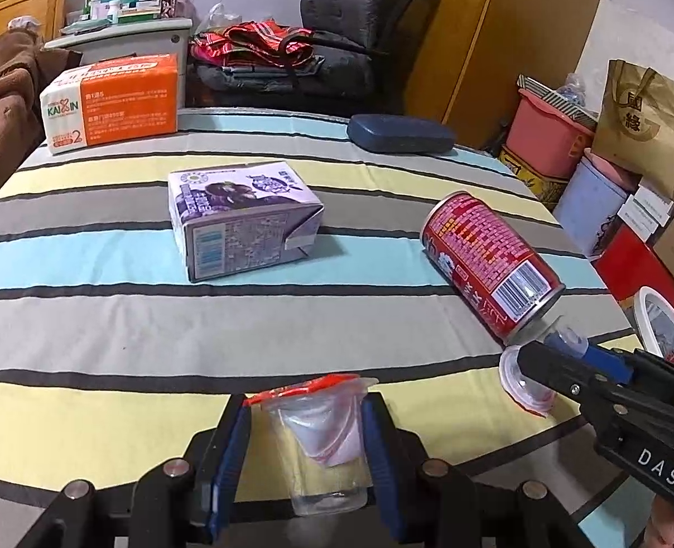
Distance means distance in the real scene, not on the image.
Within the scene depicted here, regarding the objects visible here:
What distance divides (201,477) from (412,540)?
5.2 cm

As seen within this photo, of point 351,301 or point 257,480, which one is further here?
point 351,301

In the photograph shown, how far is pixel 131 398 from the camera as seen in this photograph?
10.9 centimetres

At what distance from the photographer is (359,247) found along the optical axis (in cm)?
20.9

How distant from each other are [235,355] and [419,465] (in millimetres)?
89

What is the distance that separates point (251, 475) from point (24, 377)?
0.108 metres

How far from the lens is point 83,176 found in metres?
0.203

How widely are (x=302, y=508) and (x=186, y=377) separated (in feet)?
0.223

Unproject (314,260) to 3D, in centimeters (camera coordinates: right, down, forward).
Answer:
(-1.2, -0.7, 19.0)

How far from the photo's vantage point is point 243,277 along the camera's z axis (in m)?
0.168

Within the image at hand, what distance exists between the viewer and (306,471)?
10.8 cm

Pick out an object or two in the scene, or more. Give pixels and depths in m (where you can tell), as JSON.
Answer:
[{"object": "white bin", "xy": [667, 326]}, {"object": "clear jelly cup", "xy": [326, 449]}, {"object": "purple carton", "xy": [242, 220], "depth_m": 0.148}]

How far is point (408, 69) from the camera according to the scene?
85.8 centimetres

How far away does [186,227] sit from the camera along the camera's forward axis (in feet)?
0.439

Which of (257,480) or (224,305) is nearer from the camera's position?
(257,480)

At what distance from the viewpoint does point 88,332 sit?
0.401ft

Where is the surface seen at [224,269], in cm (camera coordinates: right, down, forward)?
(-5.4, -0.3, 16.1)

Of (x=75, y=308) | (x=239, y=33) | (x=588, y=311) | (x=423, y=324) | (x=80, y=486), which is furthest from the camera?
(x=239, y=33)
